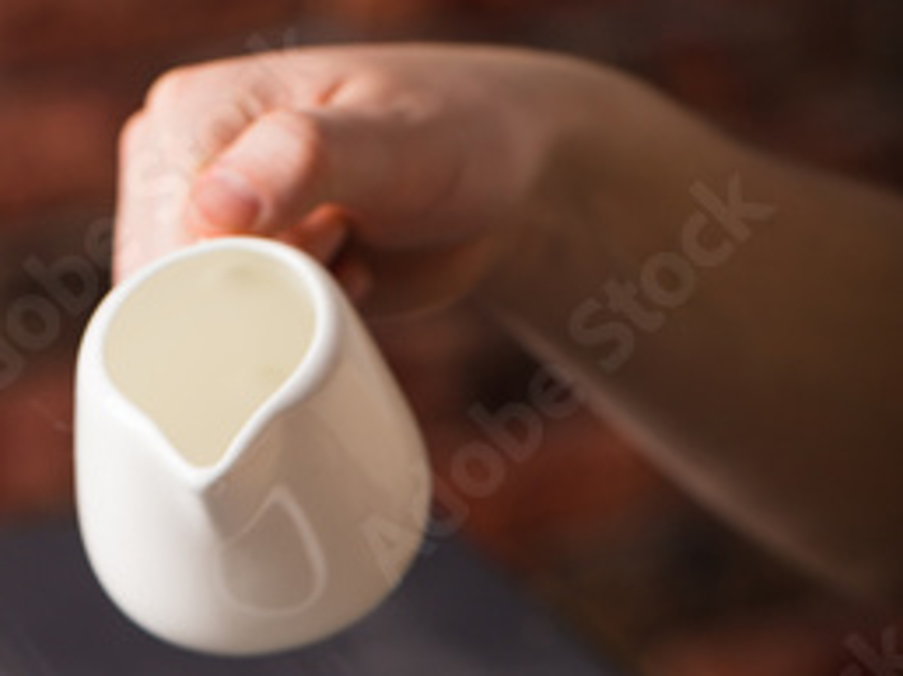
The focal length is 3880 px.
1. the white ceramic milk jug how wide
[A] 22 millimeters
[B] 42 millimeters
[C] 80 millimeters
C
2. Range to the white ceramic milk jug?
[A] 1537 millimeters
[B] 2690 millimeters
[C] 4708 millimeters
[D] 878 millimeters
D
